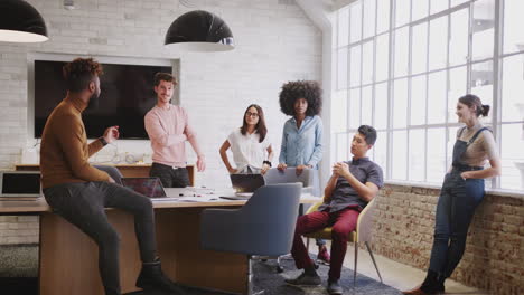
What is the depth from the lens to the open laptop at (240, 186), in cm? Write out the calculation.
Edges: (220, 197), (264, 178)
Actual size parallel to the image plane ≈ 33.9 cm
Apparent size = √((264 − 220)² + (197 − 178)²) = 48 px
Focal length ≈ 620 px
Depth = focal length × actual size ÷ apparent size = 620 × 33.9 ÷ 48 = 437.9 cm
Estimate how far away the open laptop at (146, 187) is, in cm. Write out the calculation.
Edges: (124, 185), (163, 185)
Actual size parallel to the image plane ≈ 26.0 cm
Apparent size = 163 − 124 = 39 px
Depth = focal length × actual size ÷ apparent size = 620 × 26.0 ÷ 39 = 413.3 cm
